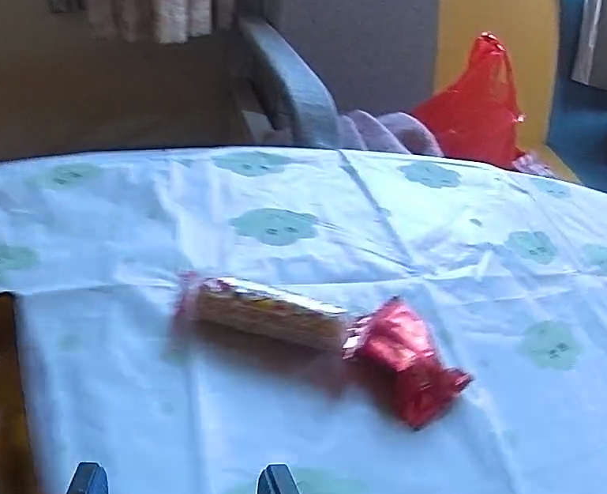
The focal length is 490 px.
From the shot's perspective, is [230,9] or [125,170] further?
[230,9]

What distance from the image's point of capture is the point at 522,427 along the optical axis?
26.2 cm

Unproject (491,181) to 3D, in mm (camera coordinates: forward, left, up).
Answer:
(500, -206, 77)

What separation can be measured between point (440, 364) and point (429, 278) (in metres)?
0.096

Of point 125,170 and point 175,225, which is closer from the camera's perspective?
point 175,225

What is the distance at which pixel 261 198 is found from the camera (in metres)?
0.395

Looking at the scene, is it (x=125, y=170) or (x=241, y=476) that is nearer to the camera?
(x=241, y=476)

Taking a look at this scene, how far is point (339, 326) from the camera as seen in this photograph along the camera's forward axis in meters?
0.268

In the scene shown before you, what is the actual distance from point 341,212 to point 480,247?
0.123 meters

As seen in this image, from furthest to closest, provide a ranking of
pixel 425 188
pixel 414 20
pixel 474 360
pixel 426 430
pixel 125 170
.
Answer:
1. pixel 414 20
2. pixel 425 188
3. pixel 125 170
4. pixel 474 360
5. pixel 426 430

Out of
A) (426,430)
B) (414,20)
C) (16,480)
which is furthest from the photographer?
(414,20)

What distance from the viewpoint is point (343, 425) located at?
24.3 centimetres

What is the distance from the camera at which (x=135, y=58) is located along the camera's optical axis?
1175 millimetres

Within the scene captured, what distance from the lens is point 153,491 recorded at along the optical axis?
19.1cm

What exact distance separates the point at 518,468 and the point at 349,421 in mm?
106

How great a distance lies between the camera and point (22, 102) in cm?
115.9

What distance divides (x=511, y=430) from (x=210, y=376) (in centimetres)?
18.2

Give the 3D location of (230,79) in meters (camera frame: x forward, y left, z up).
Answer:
(1.240, 0.170, 0.452)

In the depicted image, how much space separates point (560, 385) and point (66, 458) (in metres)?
0.311

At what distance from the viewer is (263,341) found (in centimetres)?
27.7

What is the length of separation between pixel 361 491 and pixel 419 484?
0.033 m

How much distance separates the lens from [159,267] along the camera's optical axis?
310 mm

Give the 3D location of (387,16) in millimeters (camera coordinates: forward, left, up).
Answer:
(992, -213, 516)
